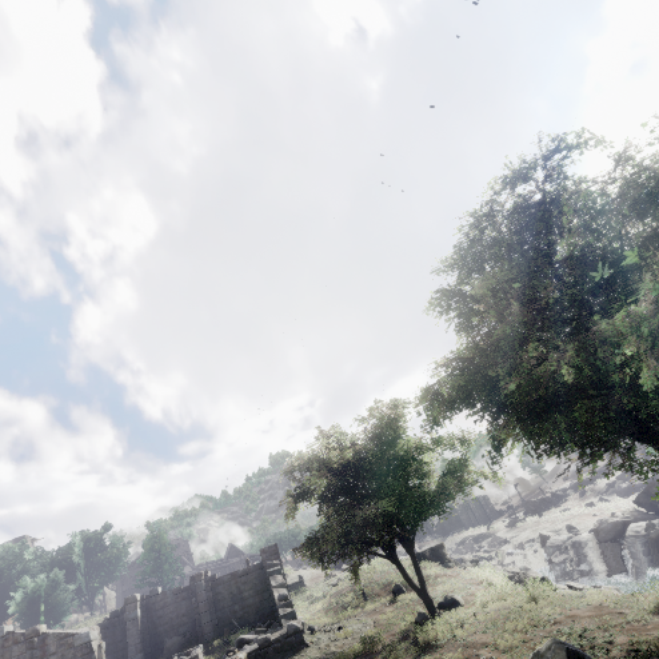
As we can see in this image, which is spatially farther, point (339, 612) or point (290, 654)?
point (339, 612)

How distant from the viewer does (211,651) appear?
70.5 feet

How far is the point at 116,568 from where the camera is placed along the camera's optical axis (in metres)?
53.8

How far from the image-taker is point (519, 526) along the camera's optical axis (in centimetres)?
6765

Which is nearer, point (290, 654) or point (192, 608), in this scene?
point (290, 654)

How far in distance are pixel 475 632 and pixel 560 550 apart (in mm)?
40711

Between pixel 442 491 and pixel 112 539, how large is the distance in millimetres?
56919

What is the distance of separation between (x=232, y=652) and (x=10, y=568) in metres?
48.9

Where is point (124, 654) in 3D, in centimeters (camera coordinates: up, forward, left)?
(-2050, 2432, 1287)

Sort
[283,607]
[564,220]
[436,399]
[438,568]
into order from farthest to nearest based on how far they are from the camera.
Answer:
[438,568]
[283,607]
[436,399]
[564,220]

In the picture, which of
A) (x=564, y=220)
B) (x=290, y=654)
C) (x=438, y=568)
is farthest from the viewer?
(x=438, y=568)

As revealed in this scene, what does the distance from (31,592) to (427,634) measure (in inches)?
1785

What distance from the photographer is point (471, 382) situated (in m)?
10.9

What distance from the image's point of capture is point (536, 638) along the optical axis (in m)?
12.5

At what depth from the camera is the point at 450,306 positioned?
12913 mm

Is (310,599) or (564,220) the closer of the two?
(564,220)

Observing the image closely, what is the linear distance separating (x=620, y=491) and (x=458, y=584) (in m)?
57.3

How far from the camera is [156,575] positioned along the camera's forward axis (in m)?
40.5

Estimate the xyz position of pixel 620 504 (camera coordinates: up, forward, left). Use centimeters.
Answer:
(-2322, 5626, -3746)

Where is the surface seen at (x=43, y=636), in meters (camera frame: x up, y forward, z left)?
(-14.01, 17.36, 12.97)

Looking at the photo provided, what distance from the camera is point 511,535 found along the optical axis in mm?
64823

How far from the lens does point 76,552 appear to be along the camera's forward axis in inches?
1983

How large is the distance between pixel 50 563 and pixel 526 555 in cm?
6241
